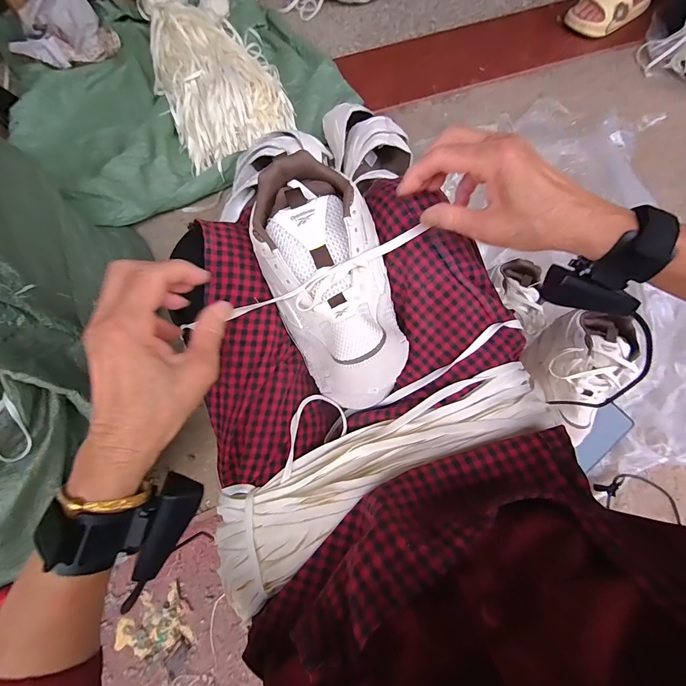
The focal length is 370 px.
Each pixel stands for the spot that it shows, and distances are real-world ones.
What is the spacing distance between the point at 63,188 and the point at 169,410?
750mm

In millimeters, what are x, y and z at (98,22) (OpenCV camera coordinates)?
(-615, -805, 930)

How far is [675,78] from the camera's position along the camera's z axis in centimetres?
88.6

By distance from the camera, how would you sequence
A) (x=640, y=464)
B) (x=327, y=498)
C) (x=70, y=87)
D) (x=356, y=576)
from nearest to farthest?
(x=356, y=576) → (x=327, y=498) → (x=640, y=464) → (x=70, y=87)

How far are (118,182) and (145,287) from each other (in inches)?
28.56

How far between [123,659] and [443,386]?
77.8cm

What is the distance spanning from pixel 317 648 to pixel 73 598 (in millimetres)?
149

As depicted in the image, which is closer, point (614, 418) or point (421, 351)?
point (421, 351)

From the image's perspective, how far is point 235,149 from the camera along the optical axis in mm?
837

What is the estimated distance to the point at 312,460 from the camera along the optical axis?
0.35 metres

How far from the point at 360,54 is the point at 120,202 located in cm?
69.4

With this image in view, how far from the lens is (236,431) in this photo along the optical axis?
0.35m

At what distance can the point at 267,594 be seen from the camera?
0.32 m

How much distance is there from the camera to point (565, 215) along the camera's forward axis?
268 millimetres

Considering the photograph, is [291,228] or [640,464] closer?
[291,228]

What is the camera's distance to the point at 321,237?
322 mm

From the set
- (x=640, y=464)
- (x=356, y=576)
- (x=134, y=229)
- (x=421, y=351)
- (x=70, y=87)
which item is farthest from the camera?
(x=70, y=87)

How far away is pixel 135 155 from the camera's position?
81.3cm

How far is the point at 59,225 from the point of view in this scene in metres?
0.62

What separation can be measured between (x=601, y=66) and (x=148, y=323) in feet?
4.04

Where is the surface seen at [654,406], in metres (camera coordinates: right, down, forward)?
(0.597, 0.122, 0.709)

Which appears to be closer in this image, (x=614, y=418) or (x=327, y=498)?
(x=327, y=498)

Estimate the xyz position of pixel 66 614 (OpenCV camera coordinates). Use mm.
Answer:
(-164, 161, 219)
